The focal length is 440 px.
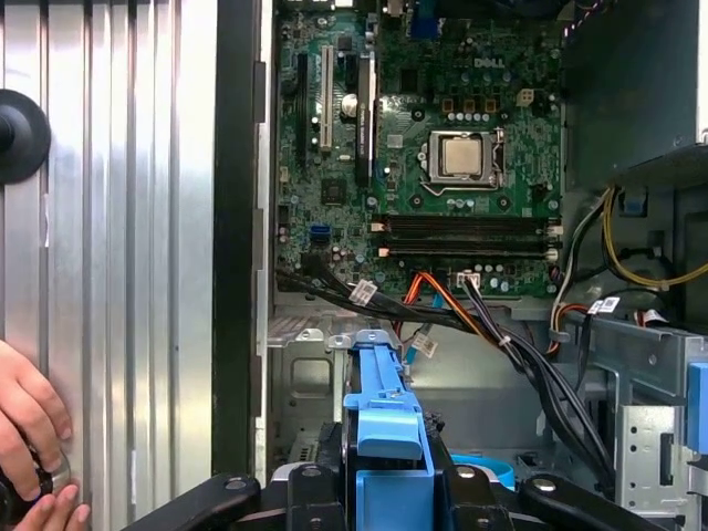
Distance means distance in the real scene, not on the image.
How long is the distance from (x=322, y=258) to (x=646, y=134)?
24.7cm

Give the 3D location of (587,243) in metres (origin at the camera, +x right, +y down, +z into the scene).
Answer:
(0.206, -0.023, 0.383)

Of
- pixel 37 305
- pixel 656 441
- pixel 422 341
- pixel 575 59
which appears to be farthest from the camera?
pixel 37 305

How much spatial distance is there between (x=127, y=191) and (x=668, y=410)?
1.417 ft

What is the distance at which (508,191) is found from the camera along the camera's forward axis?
1.233 ft

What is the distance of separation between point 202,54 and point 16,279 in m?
0.266

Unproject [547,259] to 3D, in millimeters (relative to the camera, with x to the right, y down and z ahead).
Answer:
(166, -10, 374)

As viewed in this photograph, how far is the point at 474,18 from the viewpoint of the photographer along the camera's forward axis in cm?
32.9

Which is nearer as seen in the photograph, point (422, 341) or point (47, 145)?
point (422, 341)

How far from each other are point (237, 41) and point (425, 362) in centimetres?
29.2

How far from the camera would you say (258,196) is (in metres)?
0.225

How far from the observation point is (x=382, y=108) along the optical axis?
0.371 meters

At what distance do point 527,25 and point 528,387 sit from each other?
0.318 m

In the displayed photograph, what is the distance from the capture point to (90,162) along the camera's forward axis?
393 mm

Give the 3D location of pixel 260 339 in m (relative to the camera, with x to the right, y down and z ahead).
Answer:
(-0.048, 0.035, 0.226)

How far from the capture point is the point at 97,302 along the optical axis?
0.393 metres

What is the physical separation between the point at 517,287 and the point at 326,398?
0.194 meters

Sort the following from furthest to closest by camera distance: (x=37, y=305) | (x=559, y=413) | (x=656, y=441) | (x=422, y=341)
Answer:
(x=37, y=305)
(x=422, y=341)
(x=559, y=413)
(x=656, y=441)

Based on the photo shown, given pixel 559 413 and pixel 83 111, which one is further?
pixel 83 111

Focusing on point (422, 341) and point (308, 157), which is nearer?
point (422, 341)

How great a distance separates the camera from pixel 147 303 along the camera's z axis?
393mm

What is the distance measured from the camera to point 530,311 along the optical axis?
38.2cm

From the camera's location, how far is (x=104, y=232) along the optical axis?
0.393 m
